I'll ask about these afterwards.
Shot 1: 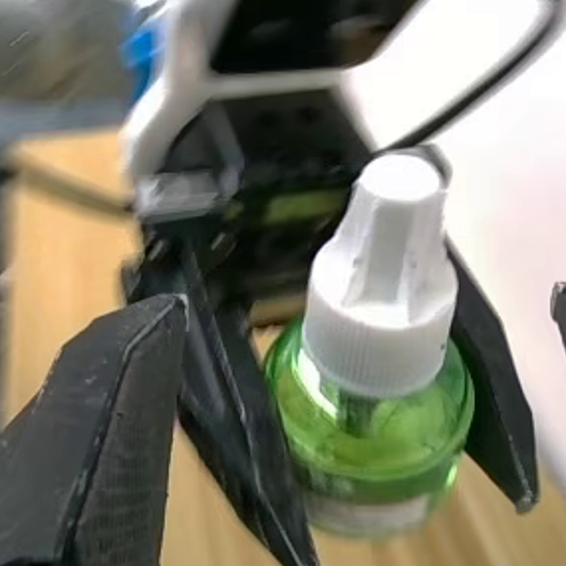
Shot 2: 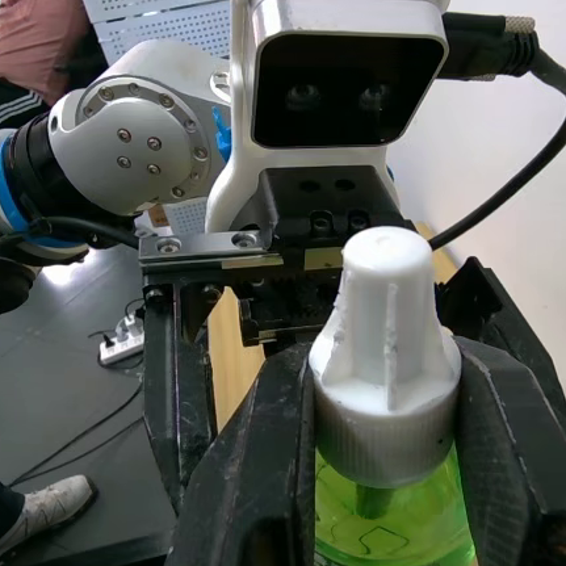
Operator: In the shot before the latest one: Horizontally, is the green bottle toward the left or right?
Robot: right
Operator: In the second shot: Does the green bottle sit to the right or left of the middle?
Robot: right
